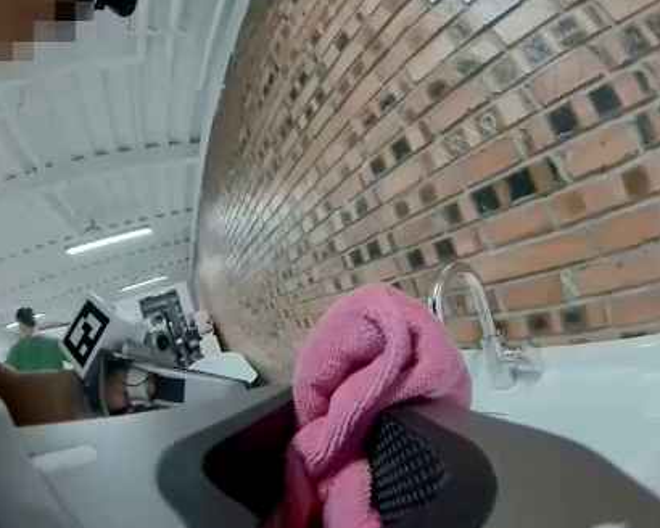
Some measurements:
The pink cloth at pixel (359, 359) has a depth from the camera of 0.087 m.
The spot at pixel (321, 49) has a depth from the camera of 0.589 m.
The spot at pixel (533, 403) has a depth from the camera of 0.295 m.
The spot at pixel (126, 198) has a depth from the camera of 2.600 m.
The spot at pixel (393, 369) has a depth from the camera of 0.077 m.
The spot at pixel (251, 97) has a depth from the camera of 1.002 m.
